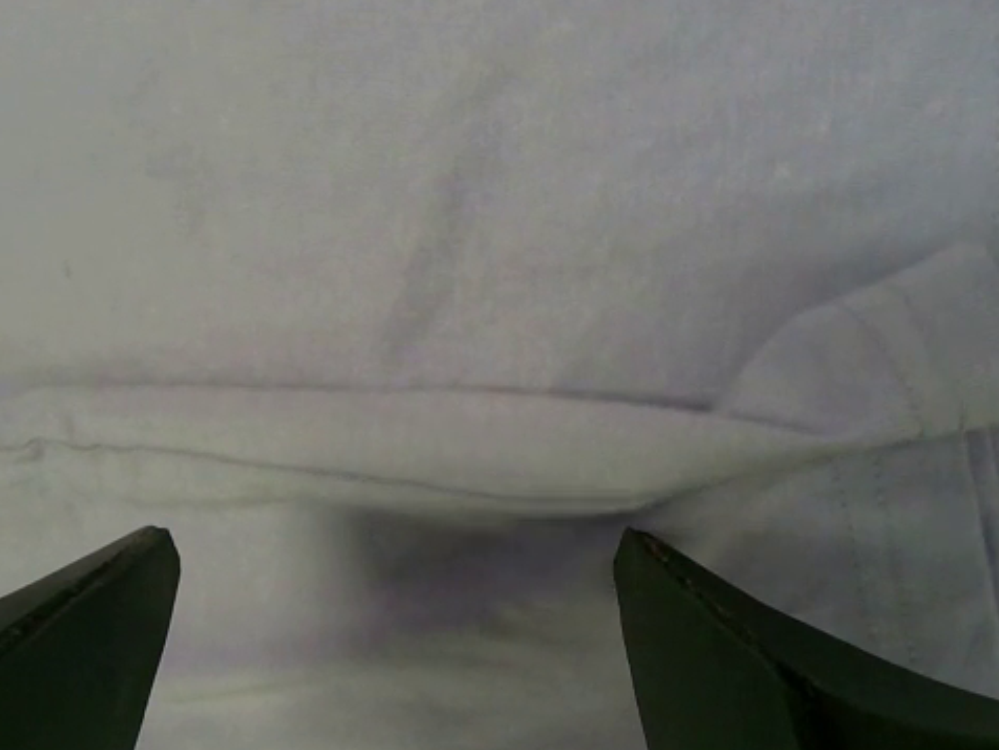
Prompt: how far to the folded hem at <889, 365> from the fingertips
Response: Approx. 9.0 cm

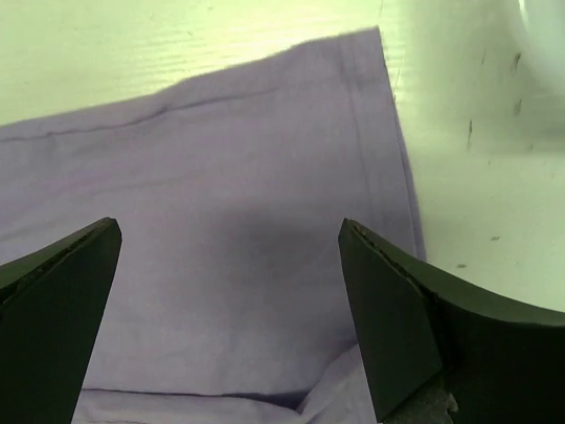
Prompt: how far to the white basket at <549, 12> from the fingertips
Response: Approx. 18.3 cm

